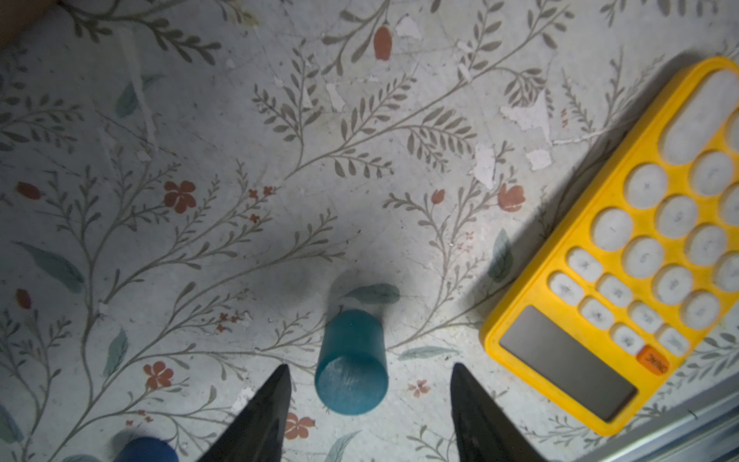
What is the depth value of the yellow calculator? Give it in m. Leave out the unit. 0.110
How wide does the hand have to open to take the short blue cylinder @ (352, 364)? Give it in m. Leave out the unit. 0.027
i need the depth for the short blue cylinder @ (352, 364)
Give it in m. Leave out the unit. 0.099
